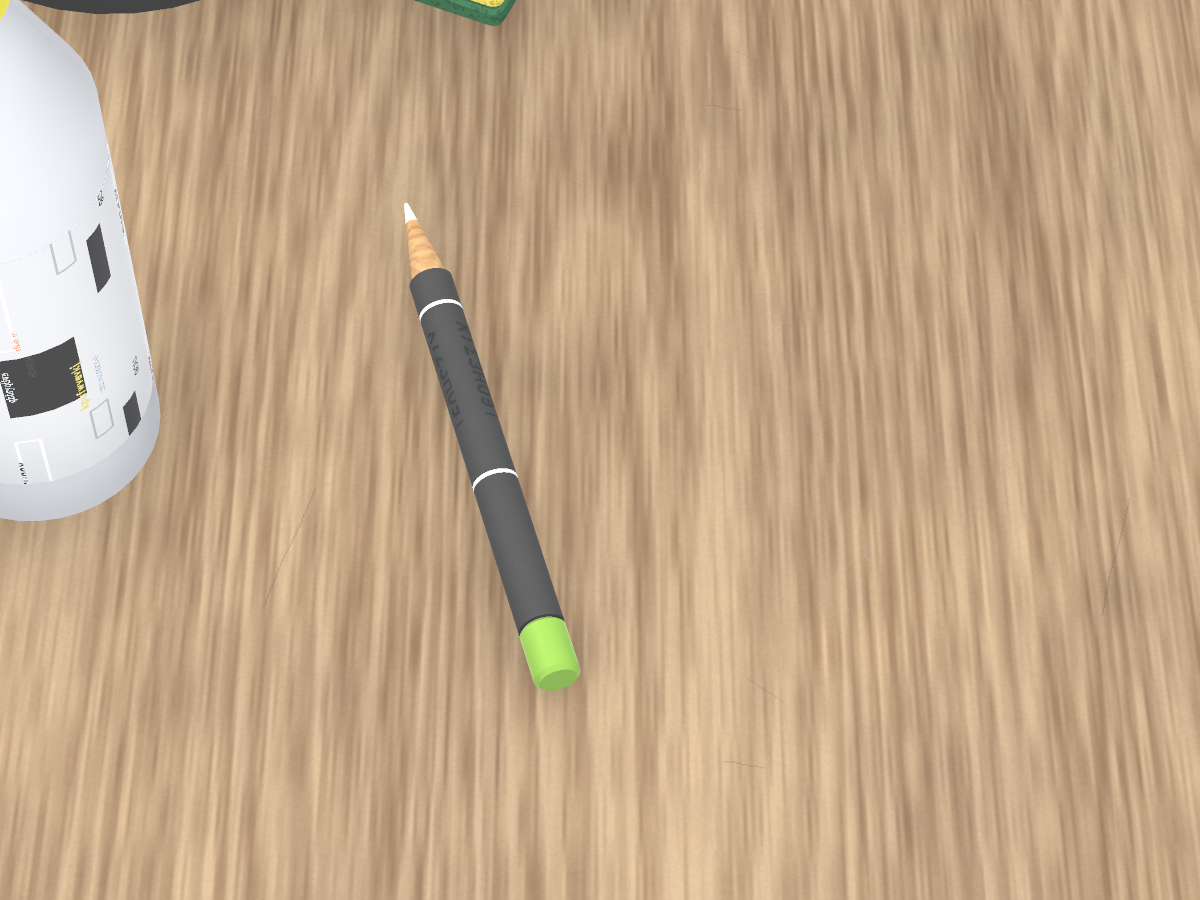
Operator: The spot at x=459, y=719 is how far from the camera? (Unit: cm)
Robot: 58.4 cm.
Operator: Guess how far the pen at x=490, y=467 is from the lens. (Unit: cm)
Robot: 60.8 cm.
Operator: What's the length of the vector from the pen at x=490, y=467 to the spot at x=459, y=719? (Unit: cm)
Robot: 5.9 cm.
